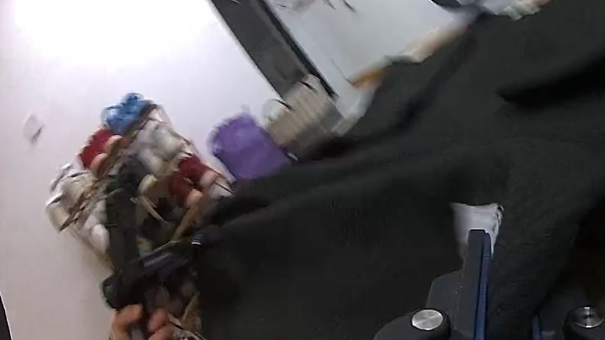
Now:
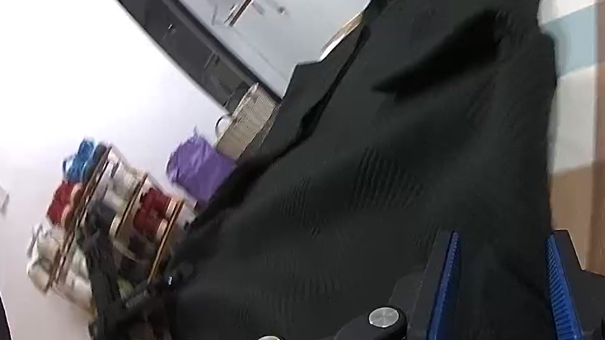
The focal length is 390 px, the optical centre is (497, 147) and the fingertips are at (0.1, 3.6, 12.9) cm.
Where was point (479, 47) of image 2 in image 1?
out of view
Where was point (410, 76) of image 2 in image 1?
[536, 89]
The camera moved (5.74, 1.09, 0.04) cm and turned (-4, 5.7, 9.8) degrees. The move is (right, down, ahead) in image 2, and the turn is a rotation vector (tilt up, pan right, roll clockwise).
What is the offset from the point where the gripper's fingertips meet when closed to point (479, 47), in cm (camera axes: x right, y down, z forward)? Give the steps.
Match in image 1: out of view, so can't triangulate
Depth ≈ 28.5 cm
Right of the camera ≈ -1.4 cm
Down from the camera ≈ -7.5 cm
Offset = (right, down, depth) − fingertips = (-1.4, -7.5, 28.5) − (0.1, 3.6, 12.9) = (-1.5, -11.1, 15.6) cm
Would closing now pinch that exact spot? no
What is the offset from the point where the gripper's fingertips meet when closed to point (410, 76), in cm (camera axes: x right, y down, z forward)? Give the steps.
Match in image 1: (536, 89)
Lens distortion: small
Without the rotation = (536, 89) rotated by (4, -5.7, -9.8) degrees = (485, 59)
Shift in x = 485 − 410 = 75 px
Pixels from centre = 485 − 497 = -12 px
Depth = (focal length × move right − pixels from centre × move ahead) ÷ shift = (390 × 5.74 − (-12) × 0.04) ÷ 75 = (2238.6 − (-0.48)) ÷ 75 = 2239.08 ÷ 75 = 29.9 cm
Right of the camera ≈ -6.9 cm
Down from the camera ≈ -5.6 cm
Offset = (right, down, depth) − fingertips = (-6.9, -5.6, 29.9) − (0.1, 3.6, 12.9) = (-7.0, -9.2, 17.0) cm
Would closing now pinch that exact spot? no
